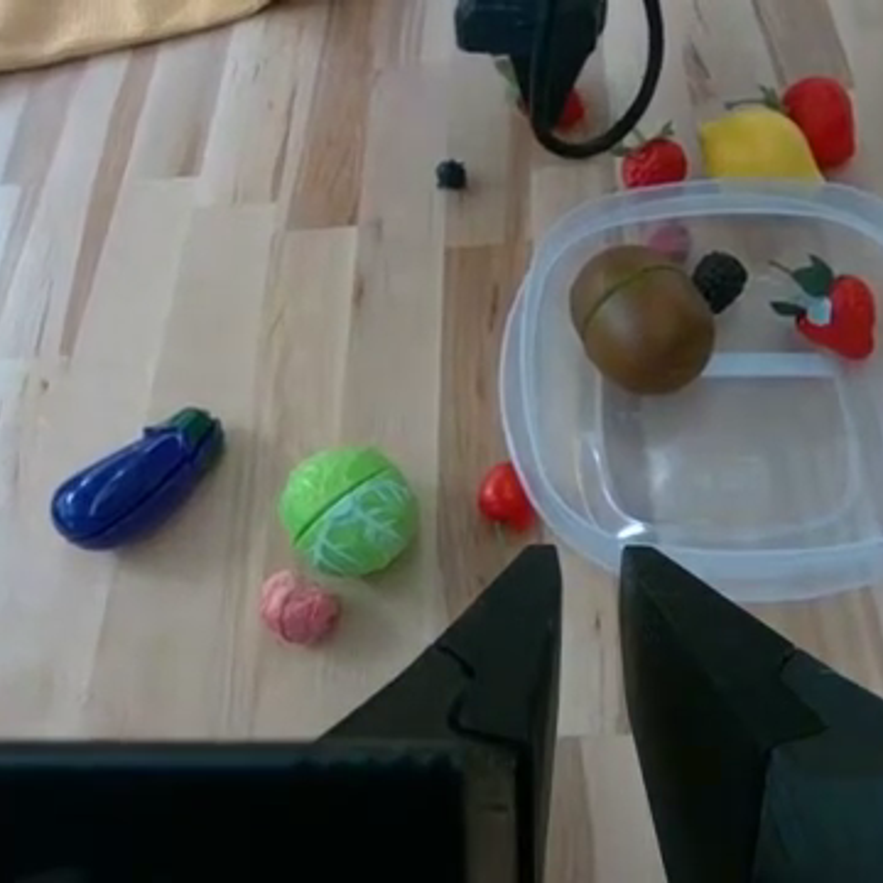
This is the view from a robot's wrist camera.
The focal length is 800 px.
> To avoid crossing, the arm entering from the image's left edge should take which object, the strawberry at (653, 160) or the green leafy ball?
The green leafy ball.
> Suppose the gripper picks items starting from the bottom of the frame and working up. Which of the green leafy ball or the strawberry at (653, 160) does it pick second?
The strawberry.
> Is the brown kiwi closer to the right or left edge of the photo?
Right.
> Which way would you flick the green leafy ball, left or right from the camera's view, to shrink its gap to the strawberry at (653, 160)?
Right.
> If you crop this photo a little at a time from the bottom edge, which of the green leafy ball or the strawberry at (653, 160) gets cut off first?
The green leafy ball.
> Would rotating the camera to the left push the brown kiwi further from the centre of view?
Yes.
